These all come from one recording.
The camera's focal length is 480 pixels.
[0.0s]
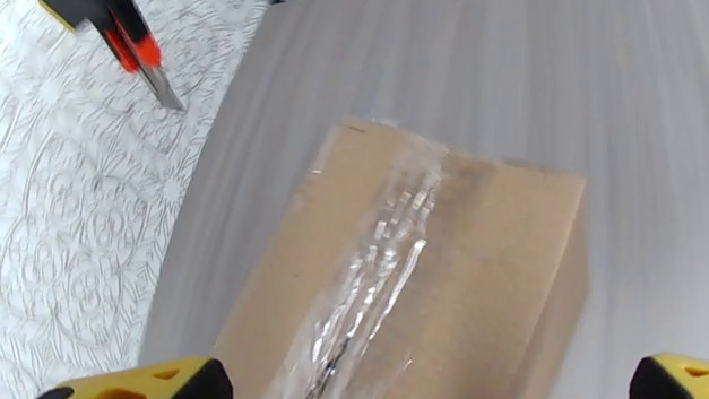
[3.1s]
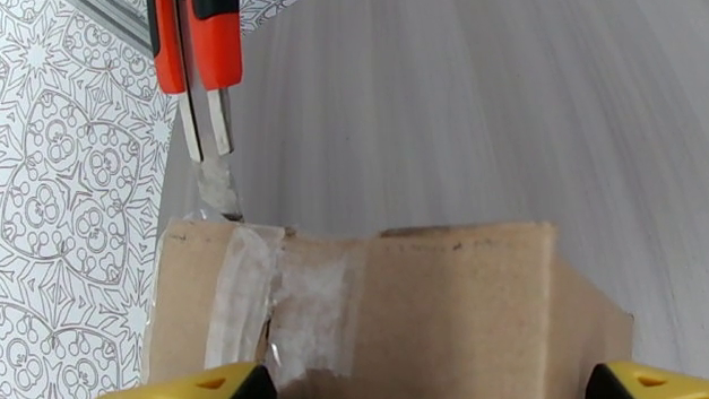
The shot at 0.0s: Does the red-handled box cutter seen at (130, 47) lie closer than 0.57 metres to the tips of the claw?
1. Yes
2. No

1.

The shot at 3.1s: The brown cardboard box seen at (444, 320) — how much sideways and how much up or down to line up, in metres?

0.001 metres right, 0.017 metres up

